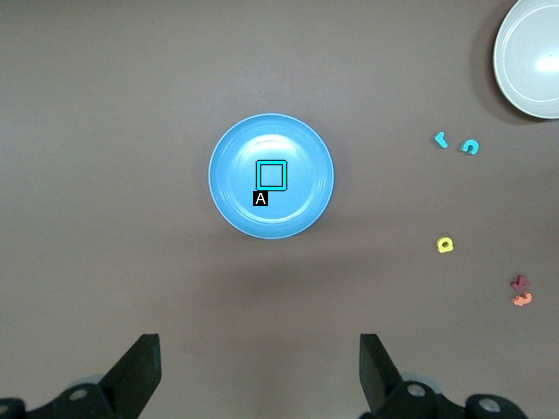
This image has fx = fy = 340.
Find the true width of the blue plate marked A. 0.201 meters
